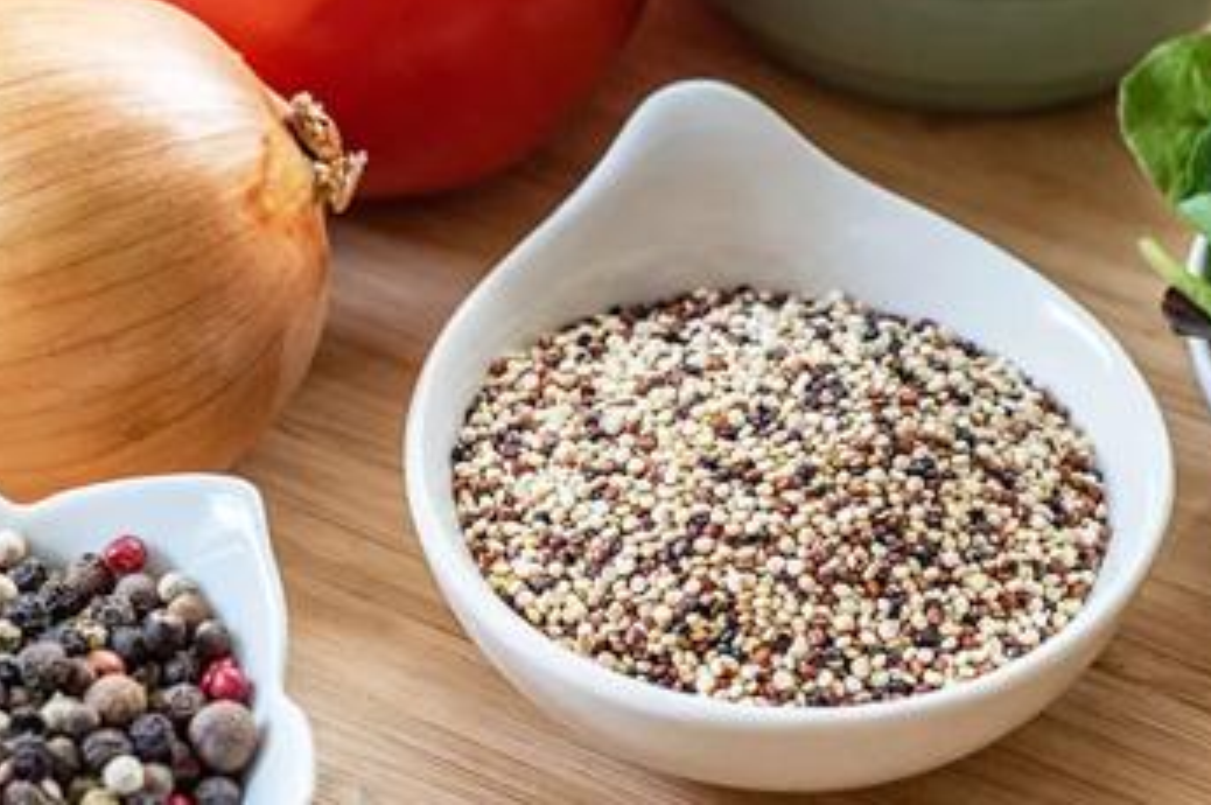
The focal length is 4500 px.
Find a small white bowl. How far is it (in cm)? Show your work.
Pixel: (778, 239)
Edge pixels: (589, 176), (1009, 729)
Size in pixels = sqrt((1009 - 589)^2 + (729 - 176)^2) = 694 px
Physical size ≈ 8.4 cm
Distance = focal length * physical size / size in pixels = 4500 * 8.4 / 694 = 54.5 cm
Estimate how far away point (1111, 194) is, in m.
0.590
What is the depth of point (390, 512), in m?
0.543
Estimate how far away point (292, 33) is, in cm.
55.8
